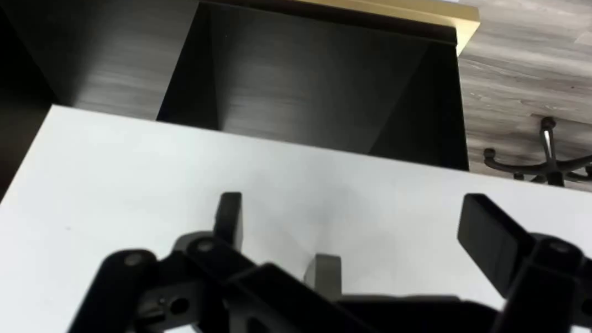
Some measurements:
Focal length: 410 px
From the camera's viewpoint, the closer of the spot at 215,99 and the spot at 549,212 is the spot at 549,212.
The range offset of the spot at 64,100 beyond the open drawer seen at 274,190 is 632 mm.
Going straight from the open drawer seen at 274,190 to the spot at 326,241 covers 44 mm.
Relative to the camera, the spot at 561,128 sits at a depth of 2413 mm.
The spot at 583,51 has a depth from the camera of 1962 mm.
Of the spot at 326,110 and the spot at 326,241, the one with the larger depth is the spot at 326,110.
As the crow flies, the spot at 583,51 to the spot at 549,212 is 2138 mm.
